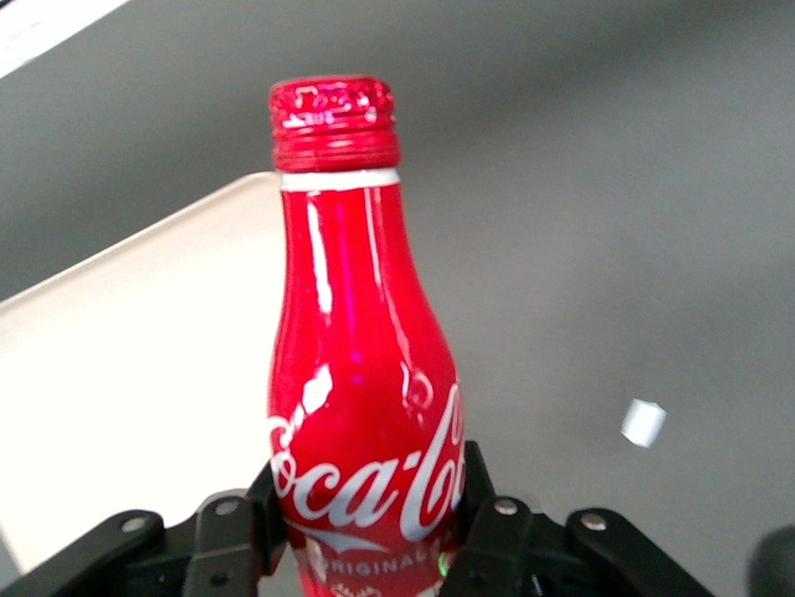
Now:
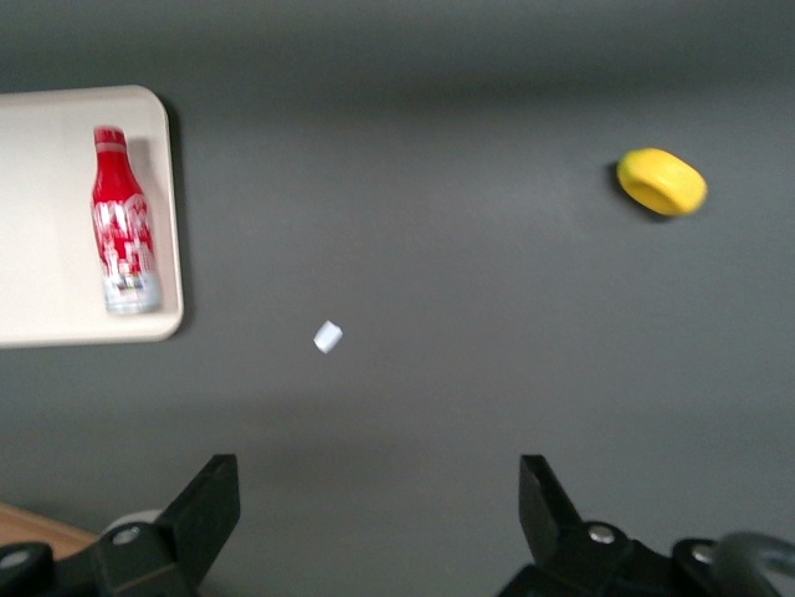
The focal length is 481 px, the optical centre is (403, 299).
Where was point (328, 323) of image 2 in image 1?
[638, 403]
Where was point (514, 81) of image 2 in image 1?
out of view
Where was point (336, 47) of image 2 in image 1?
out of view
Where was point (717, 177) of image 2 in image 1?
out of view
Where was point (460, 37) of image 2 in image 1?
out of view
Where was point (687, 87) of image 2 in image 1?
out of view
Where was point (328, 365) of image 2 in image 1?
[661, 462]
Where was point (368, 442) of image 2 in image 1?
[761, 555]
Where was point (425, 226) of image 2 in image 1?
[754, 209]
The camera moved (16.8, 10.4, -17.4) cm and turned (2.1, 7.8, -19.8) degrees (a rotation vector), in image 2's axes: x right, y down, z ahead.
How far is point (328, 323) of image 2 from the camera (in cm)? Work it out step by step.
Same point in image 1: (638, 403)
Lens distortion: small
Without the rotation = (638, 403) rotated by (-2.1, -7.8, 19.8) degrees = (516, 476)
Shift in x = 516 − 328 = 188 px
Pixels from centre = 516 − 403 = 113 px
Depth = (focal length × move right − pixels from centre × move ahead) / shift = (481 × 16.8 − 113 × (-17.4)) / 188 = (8080.8 − (-1966.2)) / 188 = 10047 / 188 = 53.4 cm
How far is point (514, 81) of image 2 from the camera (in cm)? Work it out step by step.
Same point in image 1: out of view, so can't triangulate
Estimated depth ≈ 50.5 cm
